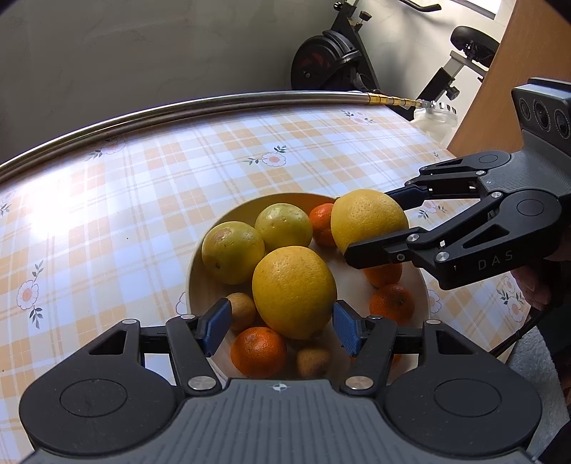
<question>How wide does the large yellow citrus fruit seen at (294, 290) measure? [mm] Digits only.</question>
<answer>51</answer>
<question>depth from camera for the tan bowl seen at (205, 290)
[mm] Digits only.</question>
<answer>185</answer>
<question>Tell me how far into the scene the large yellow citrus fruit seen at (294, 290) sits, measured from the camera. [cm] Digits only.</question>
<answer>15.1</answer>
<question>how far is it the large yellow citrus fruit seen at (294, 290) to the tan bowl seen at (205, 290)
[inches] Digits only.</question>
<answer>2.8</answer>
